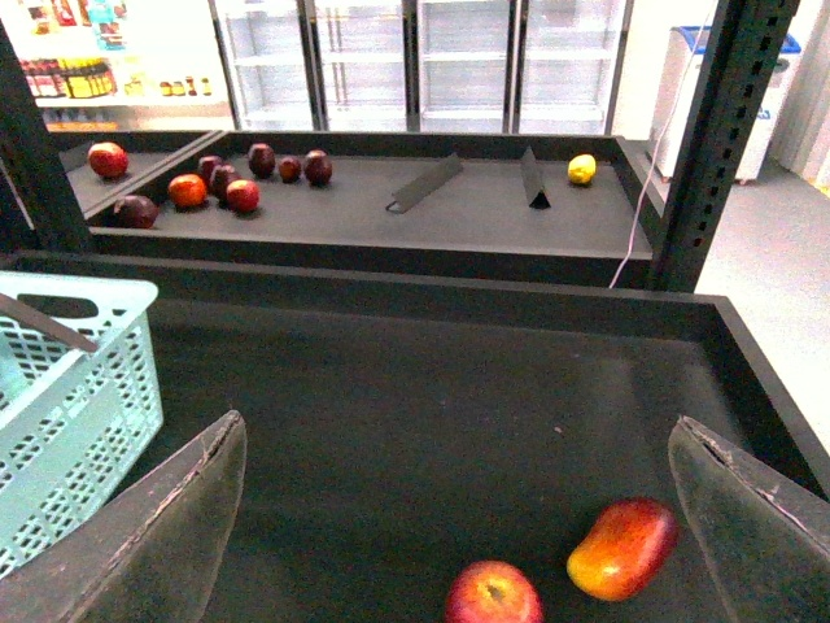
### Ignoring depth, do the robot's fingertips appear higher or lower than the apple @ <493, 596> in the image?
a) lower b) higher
b)

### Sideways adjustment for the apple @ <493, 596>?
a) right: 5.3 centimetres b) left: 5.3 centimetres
a)

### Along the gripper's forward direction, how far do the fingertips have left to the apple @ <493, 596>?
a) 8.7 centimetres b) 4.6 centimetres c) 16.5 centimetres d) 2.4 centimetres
c)

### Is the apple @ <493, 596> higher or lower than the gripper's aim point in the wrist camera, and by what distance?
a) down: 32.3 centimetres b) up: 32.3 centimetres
a)

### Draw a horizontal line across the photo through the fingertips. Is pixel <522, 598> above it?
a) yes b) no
b)

